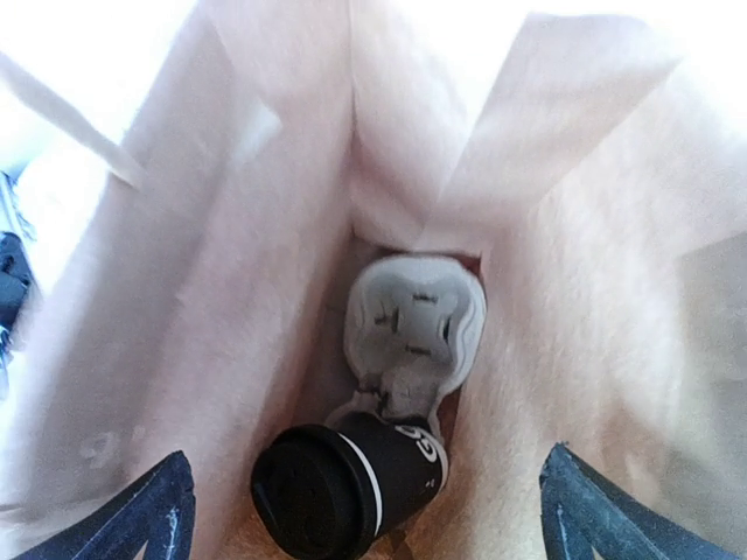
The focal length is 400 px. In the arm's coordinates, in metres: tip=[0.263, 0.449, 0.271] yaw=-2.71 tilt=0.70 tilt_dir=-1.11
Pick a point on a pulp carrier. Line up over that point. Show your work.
Pulp carrier: at (414, 328)
Spot straight below the gripper: (370, 415)
Offset right in the image ~ 0.033 m
Offset up in the image ~ 0.063 m
Image right, in the arm's axes = (cos(yaw), sin(yaw)) = (cos(-2.71), sin(-2.71)) = (-0.908, -0.418)
Image up, in the arm's axes = (-sin(yaw), cos(yaw)) = (0.418, -0.908)
Move = offset right * image right + offset up * image up = 0.033 * (-0.908, -0.418) + 0.063 * (0.418, -0.908) = (-0.004, -0.071) m
Target = tip + move = (0.263, 0.449) + (-0.004, -0.071) = (0.259, 0.378) m
Distance to move = sqrt((-0.004)**2 + (-0.071)**2) = 0.071 m
Lined up to begin with (within 0.02 m)? 0.071 >= 0.02, so no
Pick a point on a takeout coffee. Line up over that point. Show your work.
Takeout coffee: at (351, 478)
Spot straight below the gripper: (370, 415)
Offset right in the image ~ -0.010 m
Offset up in the image ~ -0.026 m
Image right, in the arm's axes = (cos(yaw), sin(yaw)) = (cos(-2.71), sin(-2.71)) = (-0.908, -0.418)
Image up, in the arm's axes = (-sin(yaw), cos(yaw)) = (0.418, -0.908)
Move = offset right * image right + offset up * image up = -0.010 * (-0.908, -0.418) + (-0.026) * (0.418, -0.908) = (-0.002, 0.028) m
Target = tip + move = (0.263, 0.449) + (-0.002, 0.028) = (0.261, 0.477) m
Distance to move = sqrt((-0.002)**2 + 0.028**2) = 0.028 m
Lined up to begin with (within 0.02 m)? 0.028 >= 0.02, so no
